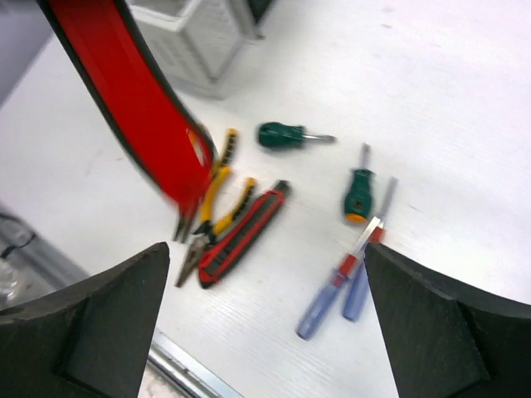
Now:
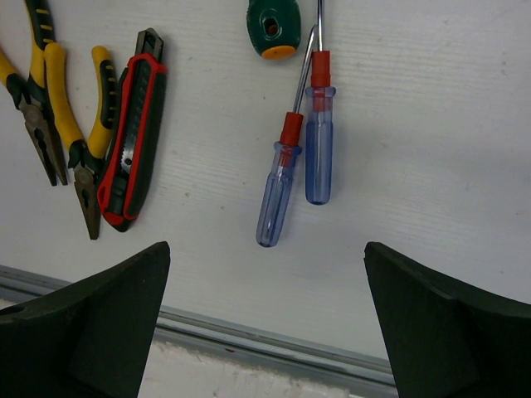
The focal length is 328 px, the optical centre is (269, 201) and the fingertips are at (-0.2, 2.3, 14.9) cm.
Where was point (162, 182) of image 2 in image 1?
[247, 267]
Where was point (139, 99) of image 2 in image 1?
[261, 212]
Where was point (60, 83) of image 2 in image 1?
[216, 186]
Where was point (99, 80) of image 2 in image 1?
[242, 194]
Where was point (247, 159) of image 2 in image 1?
[310, 273]
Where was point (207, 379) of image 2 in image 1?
out of view
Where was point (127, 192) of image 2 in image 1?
[223, 263]
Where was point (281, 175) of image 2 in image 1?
[329, 291]
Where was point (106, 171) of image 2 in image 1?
[217, 245]
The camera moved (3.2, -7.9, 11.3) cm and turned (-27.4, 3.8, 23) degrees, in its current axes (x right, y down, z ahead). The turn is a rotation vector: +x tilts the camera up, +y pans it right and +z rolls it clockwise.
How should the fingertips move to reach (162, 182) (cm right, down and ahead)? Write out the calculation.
In image 1: (247, 267)
Lens distortion: small
Corrected for the turn = (247, 267) rotated by (27.4, -3.8, -23) degrees = (221, 119)
Disparity in y = 119 - 182 = -63 px
Pixels from centre = 119 - 201 = -82 px
Depth = (focal length * move down - pixels from centre * move ahead) / disparity = (328 * (-7.9) - (-82) * 11.3) / (-63) = (-2591.2 - (-926.6)) / (-63) = -1664.6 / (-63) = 26.4 cm
Right of the camera = (x - centre x) * depth / focal length = (162 - 269) * 26.4 / 328 = -8.6 cm
Down from the camera = (y - centre y) * depth / focal length = (182 - 201) * 26.4 / 328 = -1.5 cm
Offset = (right, down, depth) - fingertips = (-8.6, -1.5, 26.4) - (-0.2, 2.3, 14.9) = (-8.4, -3.8, 11.5) cm
Between the fingers? no
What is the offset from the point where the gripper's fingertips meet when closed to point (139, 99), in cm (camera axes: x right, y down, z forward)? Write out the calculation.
In image 1: (261, 212)
Lens distortion: small
Corrected for the turn = (261, 212) rotated by (27.4, -3.8, -23) degrees = (209, 57)
Disparity in x = 209 - 139 = 70 px
Pixels from centre = 209 - 269 = -60 px
Depth = (focal length * move right - pixels from centre * move ahead) / disparity = (328 * 3.2 - (-60) * 11.3) / 70 = (1049.6 - (-678)) / 70 = 1727.6 / 70 = 24.7 cm
Right of the camera = (x - centre x) * depth / focal length = (139 - 269) * 24.7 / 328 = -9.8 cm
Down from the camera = (y - centre y) * depth / focal length = (99 - 201) * 24.7 / 328 = -7.7 cm
Offset = (right, down, depth) - fingertips = (-9.8, -7.7, 24.7) - (-0.2, 2.3, 14.9) = (-9.6, -10.0, 9.8) cm
Between the fingers? no
